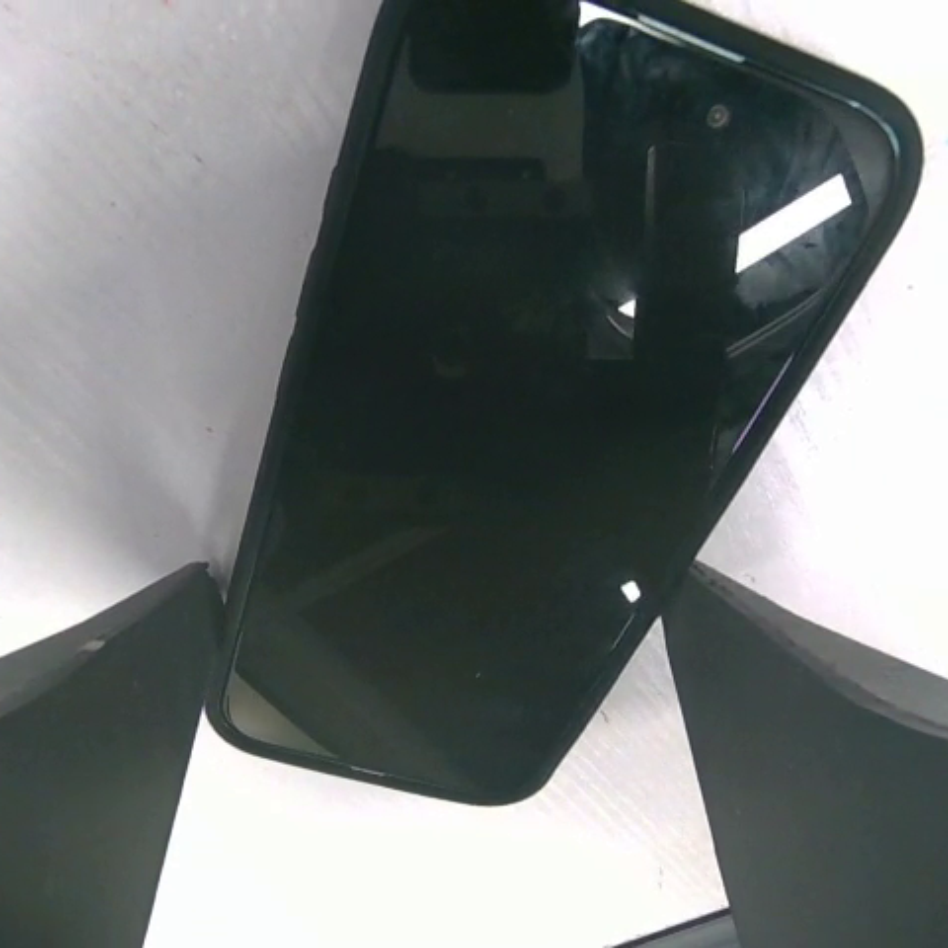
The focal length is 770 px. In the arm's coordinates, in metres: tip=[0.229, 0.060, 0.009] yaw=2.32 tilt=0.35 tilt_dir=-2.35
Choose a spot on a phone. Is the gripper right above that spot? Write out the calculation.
Phone: pixel (609, 222)
Going straight down, the gripper lands at: (439, 575)
Offset right in the image ≈ 0.025 m
Offset up in the image ≈ 0.067 m
Image right, in the arm's axes = (cos(yaw), sin(yaw)) = (cos(2.32), sin(2.32)) = (-0.681, 0.732)
Image up, in the arm's axes = (-sin(yaw), cos(yaw)) = (-0.732, -0.681)
Move = offset right * image right + offset up * image up = 0.025 * (-0.681, 0.732) + 0.067 * (-0.732, -0.681) = (-0.066, -0.027) m
Target = tip + move = (0.229, 0.060) + (-0.066, -0.027) = (0.163, 0.033) m
Distance to move = sqrt((-0.066)^2 + (-0.027)^2) = 0.071 m
Lined up (within 0.02 m)? 0.071 >= 0.02, so no
